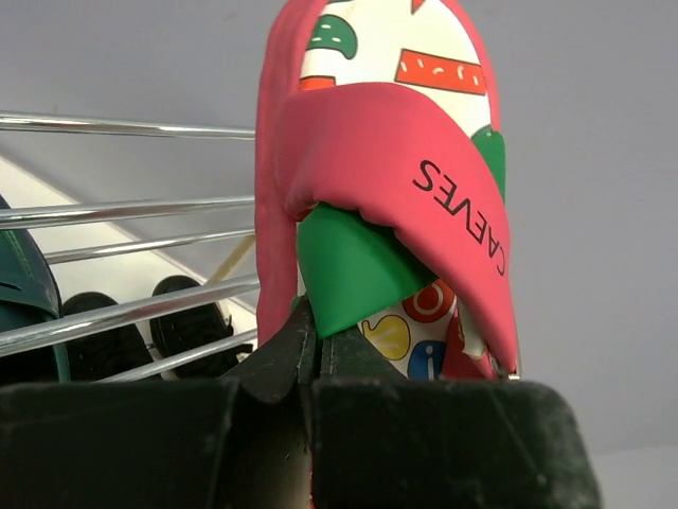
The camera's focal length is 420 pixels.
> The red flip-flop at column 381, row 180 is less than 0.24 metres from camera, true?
yes
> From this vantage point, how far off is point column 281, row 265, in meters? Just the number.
0.133
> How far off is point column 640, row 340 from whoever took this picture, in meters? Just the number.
0.502
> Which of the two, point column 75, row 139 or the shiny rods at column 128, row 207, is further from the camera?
point column 75, row 139
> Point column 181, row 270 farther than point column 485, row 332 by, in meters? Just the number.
0.478
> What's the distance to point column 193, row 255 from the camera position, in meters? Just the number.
0.603
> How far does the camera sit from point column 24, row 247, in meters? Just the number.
0.292
